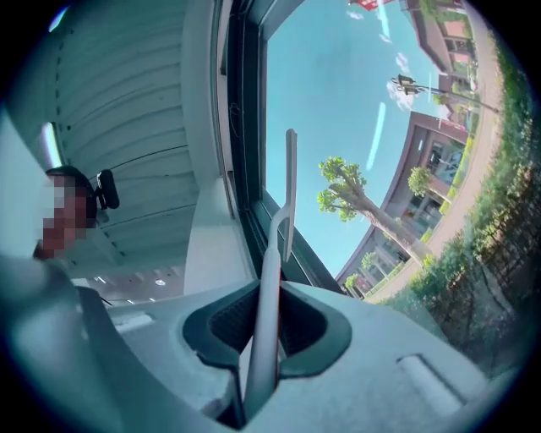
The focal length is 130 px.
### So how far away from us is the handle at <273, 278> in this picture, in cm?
10.0 cm.

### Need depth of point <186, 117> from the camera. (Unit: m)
0.809 m.

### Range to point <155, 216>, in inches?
50.9 in.

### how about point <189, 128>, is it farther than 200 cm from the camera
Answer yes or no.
No.

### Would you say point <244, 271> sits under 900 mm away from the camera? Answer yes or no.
Yes.

